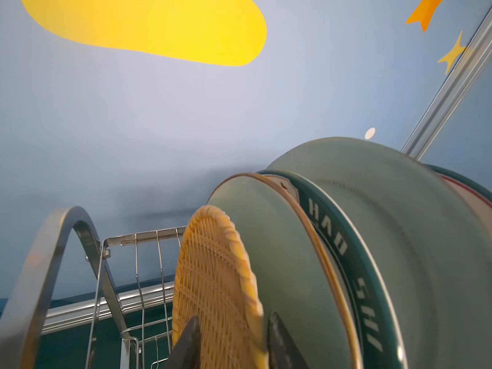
The gripper needs to line up with the plate @ [385, 180]; what side-to-side move does that take?
Answer: right 9.2 cm
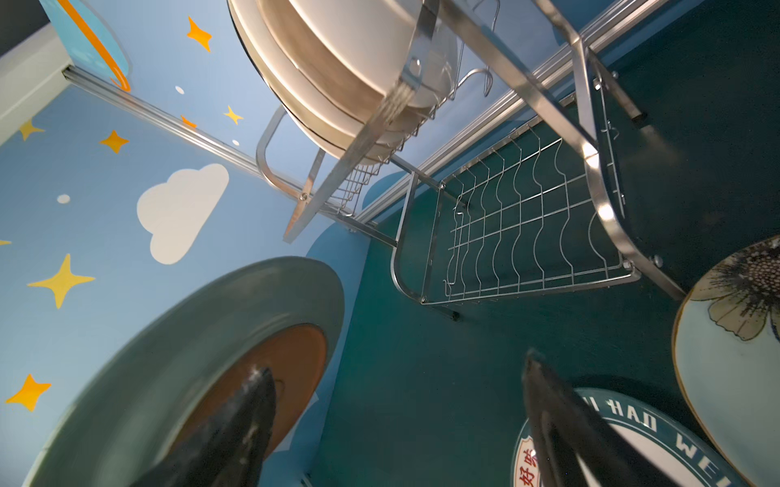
The gripper needs to line up with the plate @ [678, 452]; what side-to-side move does that take?
Answer: right 23.1 cm
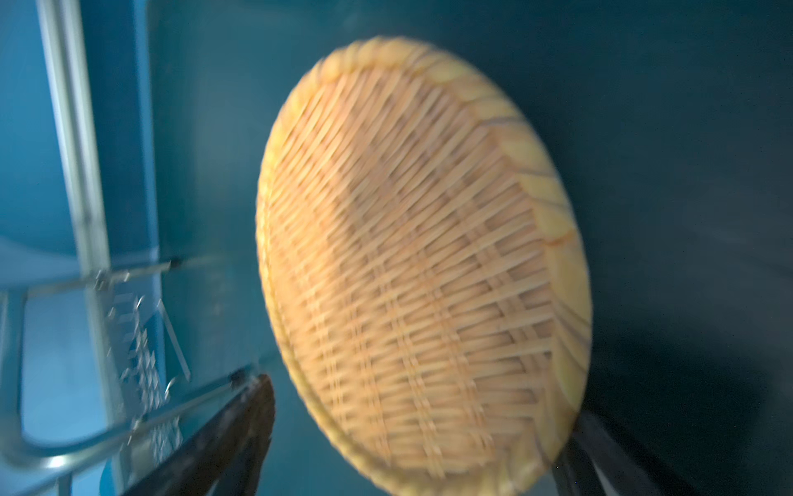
The gripper needs to line up with the orange woven-look plate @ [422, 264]; what side-to-side move does that take?
Answer: right 0.9 cm
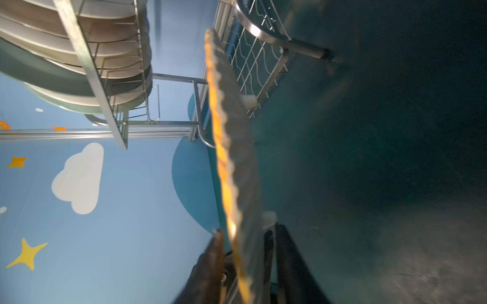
The gripper needs to line up with the plate @ [110, 12]; what side-to-side move does that take?
Answer: left 16.0 cm
